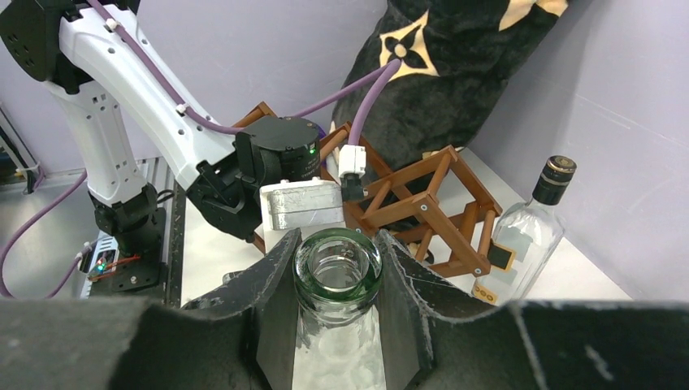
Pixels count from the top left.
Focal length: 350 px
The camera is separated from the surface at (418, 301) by 7 cm.
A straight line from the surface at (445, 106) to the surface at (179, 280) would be 54 cm long.
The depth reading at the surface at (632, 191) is 56 cm.
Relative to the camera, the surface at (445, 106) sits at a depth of 60 cm.
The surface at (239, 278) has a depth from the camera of 9 cm.
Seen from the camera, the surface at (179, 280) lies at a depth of 59 cm.
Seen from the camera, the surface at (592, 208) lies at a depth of 63 cm.
